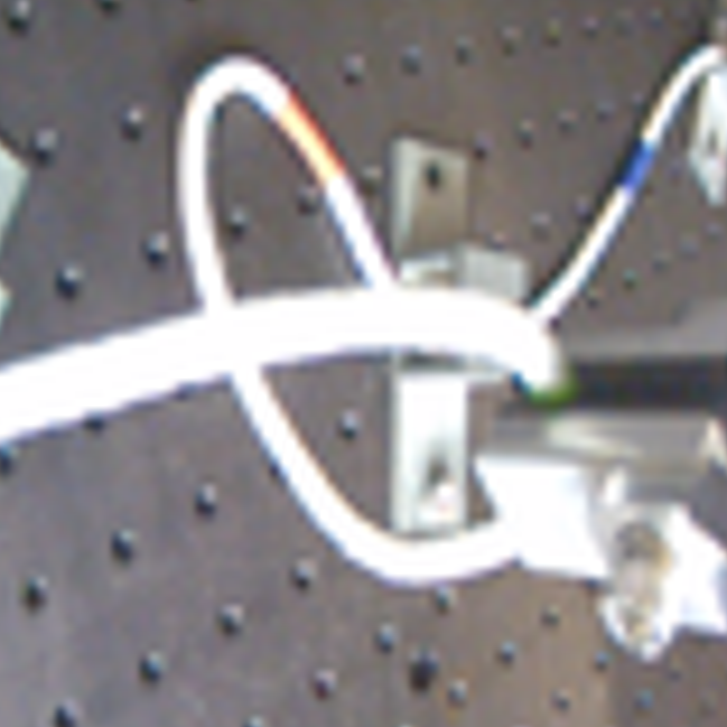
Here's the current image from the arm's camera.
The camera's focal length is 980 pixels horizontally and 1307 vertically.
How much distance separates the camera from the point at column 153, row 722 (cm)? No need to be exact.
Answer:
24 cm
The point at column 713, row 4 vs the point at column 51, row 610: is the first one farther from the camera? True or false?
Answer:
true
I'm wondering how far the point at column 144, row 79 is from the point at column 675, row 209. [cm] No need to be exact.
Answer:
25 cm
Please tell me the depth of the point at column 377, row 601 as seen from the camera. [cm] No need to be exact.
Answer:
29 cm
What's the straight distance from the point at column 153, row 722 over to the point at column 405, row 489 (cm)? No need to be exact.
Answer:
9 cm
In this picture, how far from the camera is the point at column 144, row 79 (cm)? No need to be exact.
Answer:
24 cm
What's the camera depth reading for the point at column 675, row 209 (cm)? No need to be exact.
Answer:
40 cm
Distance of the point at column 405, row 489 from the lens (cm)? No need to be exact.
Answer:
29 cm
